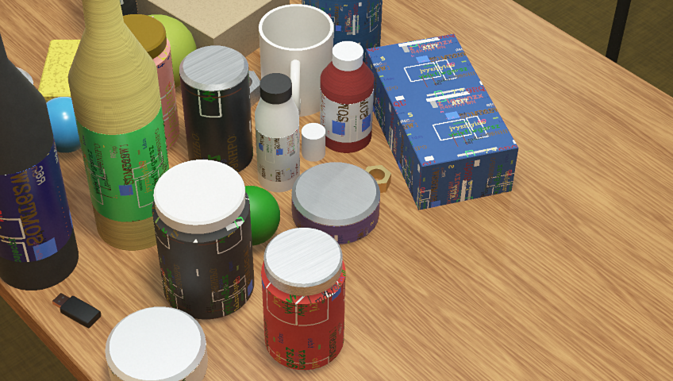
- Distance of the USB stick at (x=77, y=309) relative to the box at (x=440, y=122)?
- 390 mm
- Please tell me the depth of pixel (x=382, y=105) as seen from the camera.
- 1237 mm
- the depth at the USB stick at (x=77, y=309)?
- 1077 mm
